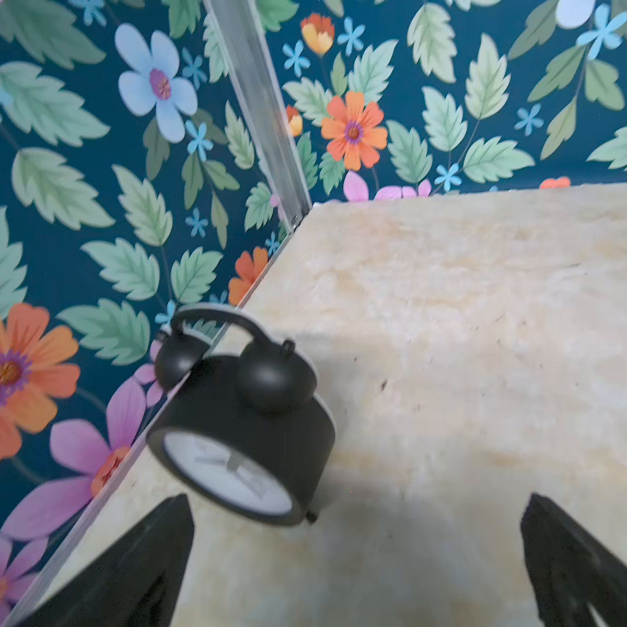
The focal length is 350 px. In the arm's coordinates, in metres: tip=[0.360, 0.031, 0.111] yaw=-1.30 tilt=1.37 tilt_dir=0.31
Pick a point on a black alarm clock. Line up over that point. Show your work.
Black alarm clock: pixel (246, 434)
Spot straight below the gripper: (405, 620)
Gap right in the picture ≈ -0.056 m
Gap up in the picture ≈ 0.046 m
Picture right, in the arm's axes = (cos(yaw), sin(yaw)) = (cos(-1.30), sin(-1.30)) = (0.267, -0.964)
Picture up, in the arm's axes = (-sin(yaw), cos(yaw)) = (0.964, 0.267)
Move = gap right × picture right + gap up × picture up = -0.056 × (0.267, -0.964) + 0.046 × (0.964, 0.267) = (0.029, 0.066) m
Target = tip + move = (0.360, 0.031) + (0.029, 0.066) = (0.389, 0.097) m
Distance to move = √(0.029² + 0.066²) = 0.072 m
Lined up to begin with (within 0.02 m)? 0.072 ≥ 0.02, so no
